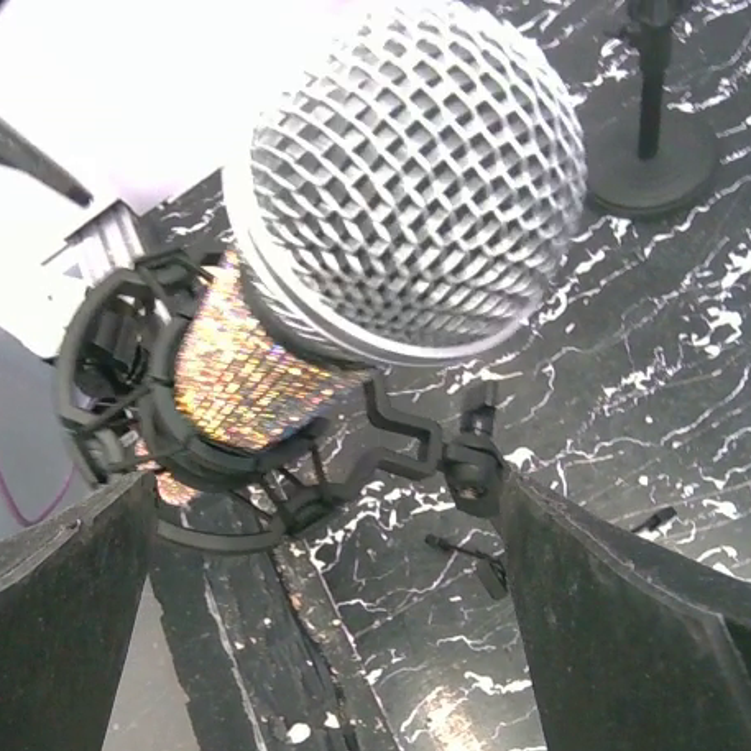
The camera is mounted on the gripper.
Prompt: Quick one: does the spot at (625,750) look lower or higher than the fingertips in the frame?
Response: Lower.

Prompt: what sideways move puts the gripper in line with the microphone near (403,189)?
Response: Right: 11 millimeters.

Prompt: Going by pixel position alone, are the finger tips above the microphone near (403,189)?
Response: No.

